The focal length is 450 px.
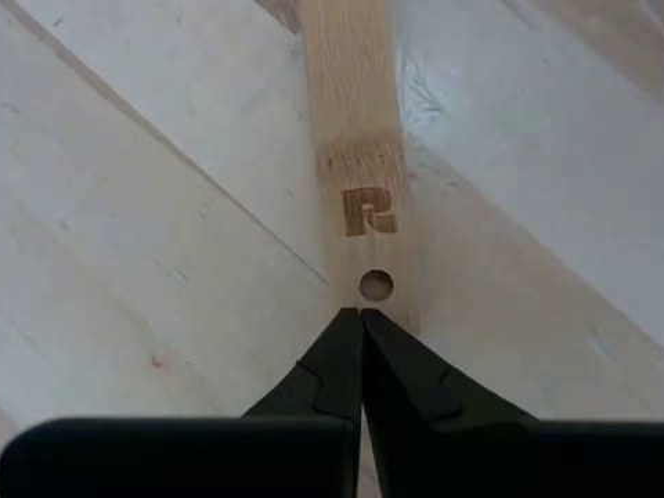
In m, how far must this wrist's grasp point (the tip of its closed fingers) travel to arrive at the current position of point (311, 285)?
0.02

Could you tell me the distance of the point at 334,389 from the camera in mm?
65

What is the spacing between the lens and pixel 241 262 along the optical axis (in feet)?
0.39

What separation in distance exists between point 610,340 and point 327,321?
0.07 meters

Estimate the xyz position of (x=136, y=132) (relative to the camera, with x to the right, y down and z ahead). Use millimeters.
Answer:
(-53, -31, 120)

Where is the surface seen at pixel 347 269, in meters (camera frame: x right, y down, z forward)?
(0.004, 0.005, 0.107)

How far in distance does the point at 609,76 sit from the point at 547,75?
14 mm

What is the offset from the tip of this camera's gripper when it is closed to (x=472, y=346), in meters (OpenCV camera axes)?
(0.027, 0.005, 0.004)

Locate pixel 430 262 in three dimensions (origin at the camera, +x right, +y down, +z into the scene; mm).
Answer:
(25, 3, 114)

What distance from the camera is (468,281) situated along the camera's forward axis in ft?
0.37

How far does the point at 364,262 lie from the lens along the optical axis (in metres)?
0.11

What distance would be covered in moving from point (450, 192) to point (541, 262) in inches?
1.09

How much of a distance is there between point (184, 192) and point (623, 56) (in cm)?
11.3

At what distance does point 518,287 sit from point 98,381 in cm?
11.4

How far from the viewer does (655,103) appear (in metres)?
0.11

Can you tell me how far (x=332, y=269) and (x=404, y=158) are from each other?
3.2 cm

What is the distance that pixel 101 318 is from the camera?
0.12 metres

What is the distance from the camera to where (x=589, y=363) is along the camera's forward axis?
11.1 centimetres

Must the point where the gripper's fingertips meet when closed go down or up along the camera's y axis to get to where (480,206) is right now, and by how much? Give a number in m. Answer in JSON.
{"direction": "up", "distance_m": 0.029}

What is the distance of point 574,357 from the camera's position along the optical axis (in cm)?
11.1

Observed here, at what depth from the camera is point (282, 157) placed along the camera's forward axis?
4.59 inches

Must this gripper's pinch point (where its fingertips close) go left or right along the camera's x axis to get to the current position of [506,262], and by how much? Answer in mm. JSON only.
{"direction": "right", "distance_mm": 35}
